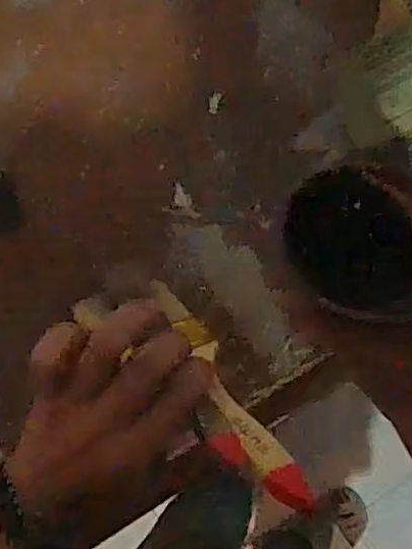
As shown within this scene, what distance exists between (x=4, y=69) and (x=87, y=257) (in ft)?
0.621

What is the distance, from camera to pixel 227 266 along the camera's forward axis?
0.541 m

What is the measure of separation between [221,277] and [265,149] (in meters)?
0.117

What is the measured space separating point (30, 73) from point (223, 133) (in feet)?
0.612

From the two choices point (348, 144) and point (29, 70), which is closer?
point (348, 144)

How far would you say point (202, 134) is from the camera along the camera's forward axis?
55.4cm

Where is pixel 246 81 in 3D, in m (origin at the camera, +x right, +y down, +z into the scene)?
(0.036, -0.170, 0.553)

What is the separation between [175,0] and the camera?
22.49 inches

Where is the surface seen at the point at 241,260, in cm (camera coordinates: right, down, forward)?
(3.1, -1.2, 53.9)

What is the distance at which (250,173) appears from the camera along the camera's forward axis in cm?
54.4

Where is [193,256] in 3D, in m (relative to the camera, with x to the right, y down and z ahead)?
(-0.011, -0.015, 0.545)

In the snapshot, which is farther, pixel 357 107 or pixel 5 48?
pixel 5 48

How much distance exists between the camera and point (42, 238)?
564 mm

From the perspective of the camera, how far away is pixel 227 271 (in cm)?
54.1

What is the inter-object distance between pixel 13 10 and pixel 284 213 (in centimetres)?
31.9

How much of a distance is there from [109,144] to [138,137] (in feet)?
0.088

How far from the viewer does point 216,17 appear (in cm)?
56.5

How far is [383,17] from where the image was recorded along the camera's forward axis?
52.7 cm

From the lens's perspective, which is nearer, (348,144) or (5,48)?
(348,144)

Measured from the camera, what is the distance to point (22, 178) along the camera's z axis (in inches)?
22.59

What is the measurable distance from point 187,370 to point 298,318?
16.4cm
